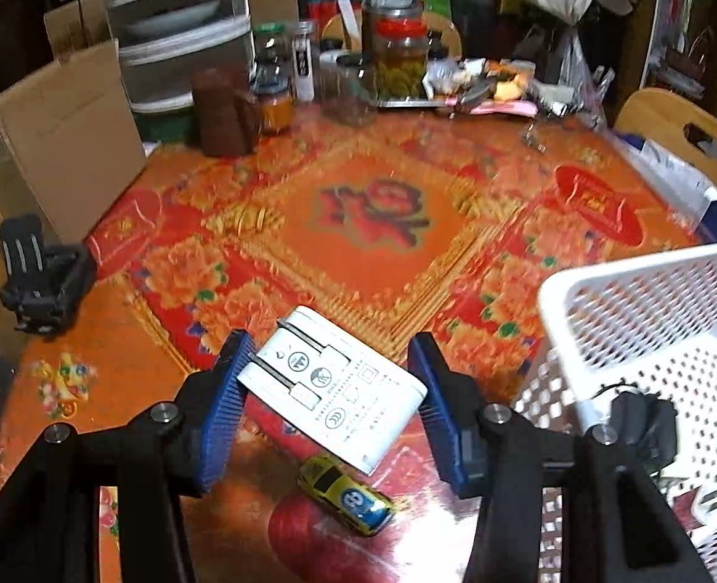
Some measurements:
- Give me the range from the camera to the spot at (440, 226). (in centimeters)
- Its depth is about 39.7 cm.
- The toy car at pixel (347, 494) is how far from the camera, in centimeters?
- 20.1 cm or so.
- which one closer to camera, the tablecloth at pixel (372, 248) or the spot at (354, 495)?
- Looks like the spot at (354, 495).
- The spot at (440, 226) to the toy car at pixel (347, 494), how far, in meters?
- approx 0.288 m
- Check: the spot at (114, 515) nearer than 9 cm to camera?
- Nope.
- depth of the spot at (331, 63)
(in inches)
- It's 20.4 in away.
